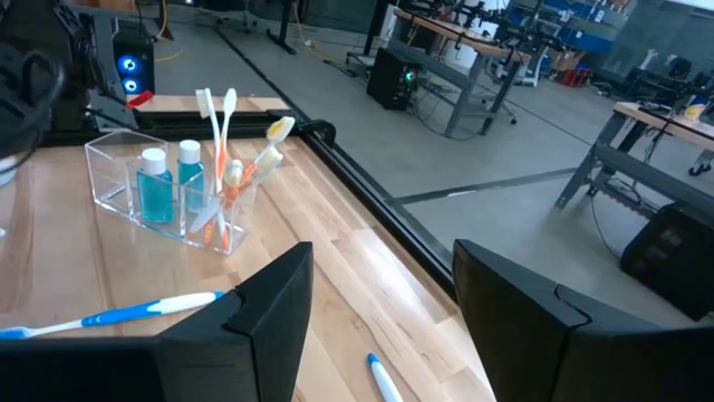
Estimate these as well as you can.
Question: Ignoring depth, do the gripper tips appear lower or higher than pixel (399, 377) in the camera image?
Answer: higher

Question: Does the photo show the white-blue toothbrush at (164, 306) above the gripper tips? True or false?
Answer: false

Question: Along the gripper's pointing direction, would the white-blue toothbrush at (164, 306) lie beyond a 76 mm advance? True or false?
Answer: true

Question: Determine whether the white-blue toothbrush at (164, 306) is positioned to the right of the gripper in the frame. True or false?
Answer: false

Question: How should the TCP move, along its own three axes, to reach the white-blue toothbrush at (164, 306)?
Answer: 189 mm to the left, 159 mm down, 185 mm forward

